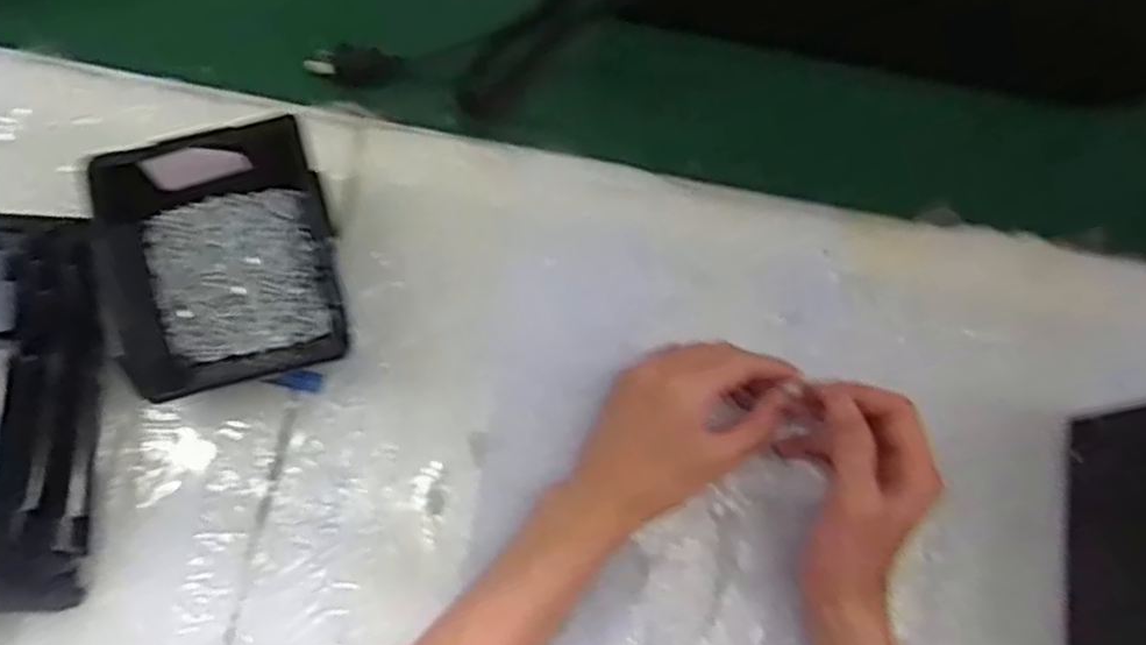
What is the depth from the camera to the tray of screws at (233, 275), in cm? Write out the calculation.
Edges: (187, 135), (242, 382)
Actual size across the view ≈ 14.1 cm
Size in the image = sqrt((242 - 187)^2 + (382 - 135)^2) = 253 px
Focal length ≈ 870 px
Distance = focal length * actual size / size in the image = 870 * 14.1 / 253 = 48.5 cm
